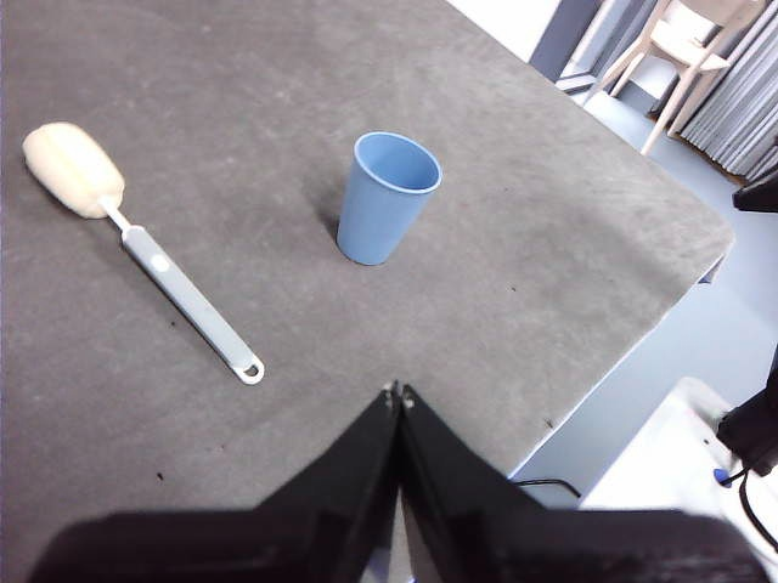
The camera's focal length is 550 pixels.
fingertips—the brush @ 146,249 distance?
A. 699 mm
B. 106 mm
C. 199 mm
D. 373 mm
D
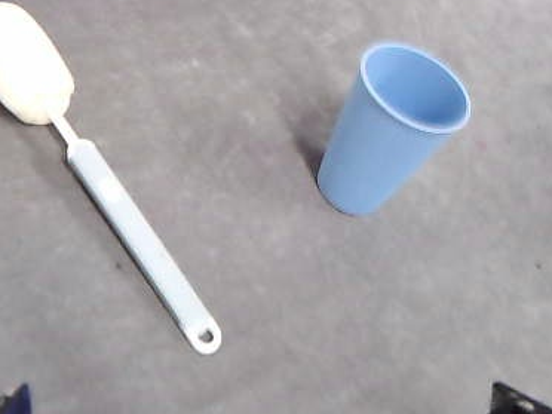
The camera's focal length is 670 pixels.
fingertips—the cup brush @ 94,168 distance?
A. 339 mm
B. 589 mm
A
